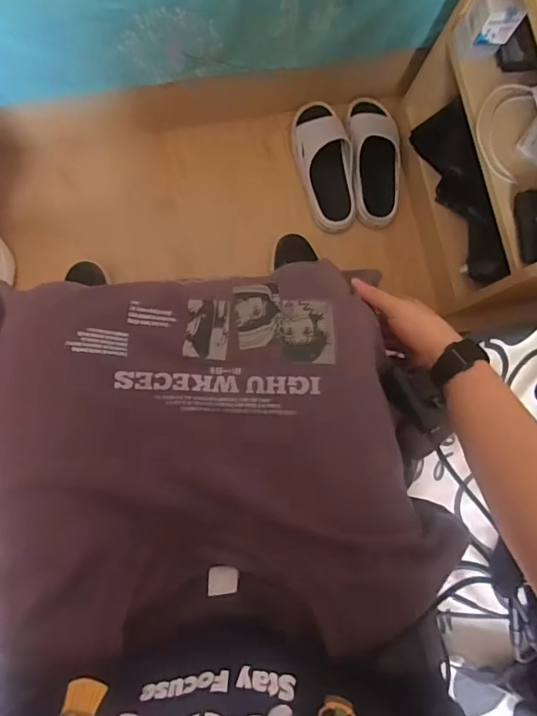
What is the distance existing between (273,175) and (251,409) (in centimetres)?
76.1

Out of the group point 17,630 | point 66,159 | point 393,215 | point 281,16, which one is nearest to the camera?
point 17,630

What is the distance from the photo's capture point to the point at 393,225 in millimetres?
1012

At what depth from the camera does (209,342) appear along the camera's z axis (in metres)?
0.403

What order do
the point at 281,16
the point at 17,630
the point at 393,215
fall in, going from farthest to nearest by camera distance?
the point at 393,215, the point at 281,16, the point at 17,630

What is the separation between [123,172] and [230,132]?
0.828 ft

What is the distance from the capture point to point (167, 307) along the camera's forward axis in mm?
407

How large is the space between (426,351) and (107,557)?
340 mm

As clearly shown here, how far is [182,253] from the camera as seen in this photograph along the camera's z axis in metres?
0.978

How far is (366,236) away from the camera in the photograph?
1016mm

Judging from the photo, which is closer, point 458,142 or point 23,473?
point 23,473

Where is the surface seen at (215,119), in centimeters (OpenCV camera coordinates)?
(-11.8, -52.6, 100.6)

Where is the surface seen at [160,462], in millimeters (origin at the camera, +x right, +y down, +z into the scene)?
(-88, 84, 375)

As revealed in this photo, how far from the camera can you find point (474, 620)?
1.815 ft

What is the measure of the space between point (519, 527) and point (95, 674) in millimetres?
323

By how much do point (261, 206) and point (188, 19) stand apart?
36.6 cm

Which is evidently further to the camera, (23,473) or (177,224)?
(177,224)

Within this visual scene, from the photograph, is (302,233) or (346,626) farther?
(302,233)

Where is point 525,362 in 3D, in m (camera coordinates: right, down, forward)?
(0.334, 0.006, 0.610)

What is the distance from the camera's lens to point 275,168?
1008 mm

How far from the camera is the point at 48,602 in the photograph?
0.340 m

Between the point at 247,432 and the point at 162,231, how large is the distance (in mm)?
700

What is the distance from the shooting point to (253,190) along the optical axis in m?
0.998
